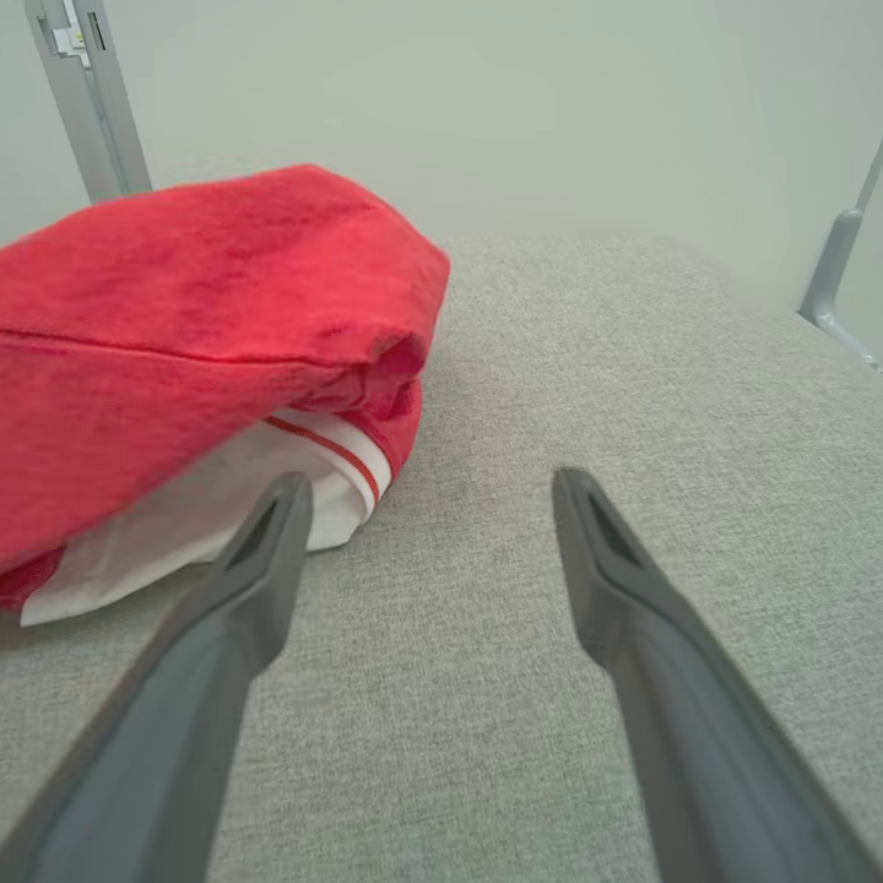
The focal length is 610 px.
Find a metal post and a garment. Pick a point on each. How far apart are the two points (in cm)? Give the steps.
Metal post: at (84, 98), depth ~ 64.9 cm
Garment: at (55, 405), depth ~ 15.4 cm
Offset across the image ~ 45.0 cm
Depth offset = 64.9 - 15.4 = 49.5 cm
Straight-line distance = sqrt(offset across the image**2 + depth offset**2) = sqrt(45.0**2 + 49.5**2) = 66.9 cm
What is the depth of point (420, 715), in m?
0.177
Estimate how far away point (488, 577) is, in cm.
20.9
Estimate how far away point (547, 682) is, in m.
0.184
